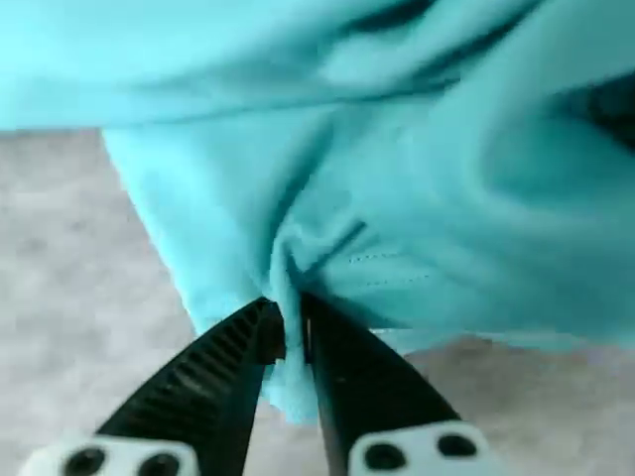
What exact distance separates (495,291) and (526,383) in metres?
0.046

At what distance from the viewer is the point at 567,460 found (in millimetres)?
157

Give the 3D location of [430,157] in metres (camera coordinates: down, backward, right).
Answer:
(-0.017, -0.104, 0.029)

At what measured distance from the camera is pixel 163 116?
0.114m

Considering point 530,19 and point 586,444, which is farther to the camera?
point 586,444

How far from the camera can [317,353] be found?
10.5cm

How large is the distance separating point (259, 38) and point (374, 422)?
8.2cm

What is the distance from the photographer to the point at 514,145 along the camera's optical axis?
10.1 cm

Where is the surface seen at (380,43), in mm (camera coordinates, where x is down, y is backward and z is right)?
(-41, -99, 16)

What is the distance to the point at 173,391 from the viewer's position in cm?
9.1

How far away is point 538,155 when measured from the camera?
10.1 cm

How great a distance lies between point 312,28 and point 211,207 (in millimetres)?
51

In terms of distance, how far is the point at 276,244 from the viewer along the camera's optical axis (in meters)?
0.120

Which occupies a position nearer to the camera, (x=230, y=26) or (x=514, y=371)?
(x=230, y=26)

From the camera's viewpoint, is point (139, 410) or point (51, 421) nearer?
point (139, 410)

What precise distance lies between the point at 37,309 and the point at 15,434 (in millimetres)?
58

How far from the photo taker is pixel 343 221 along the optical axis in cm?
11.5

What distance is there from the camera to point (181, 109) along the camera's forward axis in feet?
0.368

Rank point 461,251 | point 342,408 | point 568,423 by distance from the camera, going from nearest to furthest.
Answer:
point 342,408 → point 461,251 → point 568,423

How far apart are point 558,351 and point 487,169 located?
71 mm

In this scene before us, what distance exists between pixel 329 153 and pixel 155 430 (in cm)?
7.2

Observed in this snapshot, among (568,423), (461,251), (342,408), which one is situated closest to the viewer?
(342,408)

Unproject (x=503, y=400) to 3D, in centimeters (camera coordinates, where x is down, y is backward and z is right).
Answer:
(5.4, -14.5, 6.3)
